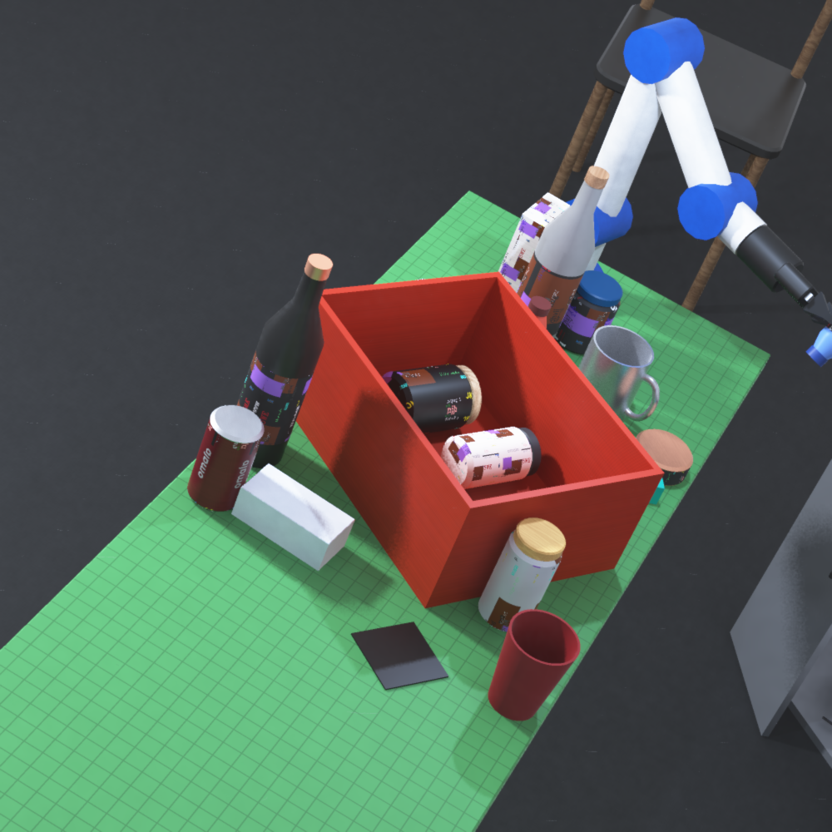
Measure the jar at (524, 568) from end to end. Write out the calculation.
True size ≈ 14.7 cm
Opposite edges: (495, 627), (548, 521)
Apparent size = sqrt((548 - 495)^2 + (627 - 521)^2) = 119 px
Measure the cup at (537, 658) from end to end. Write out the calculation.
True size ≈ 13.0 cm
Opposite edges: (518, 721), (552, 613)
Apparent size = sqrt((552 - 518)^2 + (721 - 613)^2) = 113 px
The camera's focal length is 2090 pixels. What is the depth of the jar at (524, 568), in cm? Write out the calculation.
Depth = focal length * true size / apparent size = 2090 * 14.7 / 119 = 258.2 cm
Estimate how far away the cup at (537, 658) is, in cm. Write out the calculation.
Depth = focal length * true size / apparent size = 2090 * 13.0 / 113 = 240.4 cm
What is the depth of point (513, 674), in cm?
238.0
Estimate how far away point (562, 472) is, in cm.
274.2
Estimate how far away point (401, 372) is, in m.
2.722
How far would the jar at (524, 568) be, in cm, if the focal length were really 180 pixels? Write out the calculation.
Depth = focal length * true size / apparent size = 180 * 14.7 / 119 = 22.2 cm
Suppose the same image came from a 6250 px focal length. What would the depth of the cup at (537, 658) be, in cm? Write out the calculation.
Depth = focal length * true size / apparent size = 6250 * 13.0 / 113 = 719.0 cm
